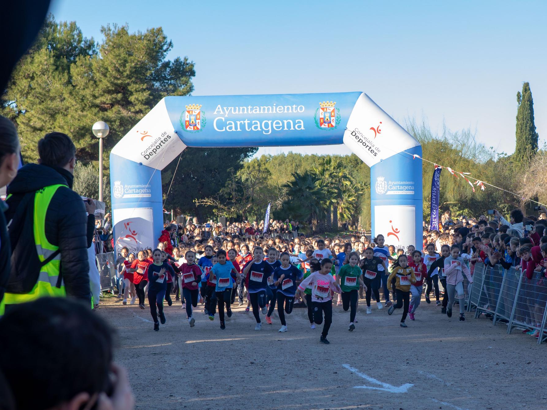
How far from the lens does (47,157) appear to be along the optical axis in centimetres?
270

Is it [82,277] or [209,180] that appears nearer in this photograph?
[82,277]

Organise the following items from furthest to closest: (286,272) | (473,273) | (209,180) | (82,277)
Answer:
1. (209,180)
2. (473,273)
3. (286,272)
4. (82,277)

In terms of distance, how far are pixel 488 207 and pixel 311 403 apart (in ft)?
99.2

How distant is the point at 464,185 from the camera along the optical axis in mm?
33027

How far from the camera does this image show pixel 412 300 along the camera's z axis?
38.7ft

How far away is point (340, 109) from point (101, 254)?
23.4ft

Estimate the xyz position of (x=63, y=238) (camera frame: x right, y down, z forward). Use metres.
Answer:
(-0.91, 0.15, 2.51)

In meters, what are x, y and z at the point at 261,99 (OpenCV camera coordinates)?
(-0.33, -2.81, 15.42)

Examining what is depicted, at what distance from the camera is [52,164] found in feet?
8.88

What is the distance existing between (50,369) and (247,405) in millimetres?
4981

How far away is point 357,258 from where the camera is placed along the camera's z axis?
11.4m

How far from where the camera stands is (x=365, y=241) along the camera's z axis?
659 inches

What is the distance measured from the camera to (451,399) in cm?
584

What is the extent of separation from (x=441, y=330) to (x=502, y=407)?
5.11m

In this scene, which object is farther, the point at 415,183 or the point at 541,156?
the point at 541,156

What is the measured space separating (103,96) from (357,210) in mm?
22097

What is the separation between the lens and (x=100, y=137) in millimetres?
14002

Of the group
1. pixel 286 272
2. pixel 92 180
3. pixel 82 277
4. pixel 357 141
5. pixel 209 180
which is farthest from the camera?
pixel 209 180

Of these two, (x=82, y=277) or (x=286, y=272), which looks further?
(x=286, y=272)

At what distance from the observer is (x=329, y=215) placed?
4341 cm

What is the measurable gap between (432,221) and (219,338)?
907 centimetres

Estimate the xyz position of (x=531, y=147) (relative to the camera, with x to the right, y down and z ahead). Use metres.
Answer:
(18.71, -4.20, 41.79)
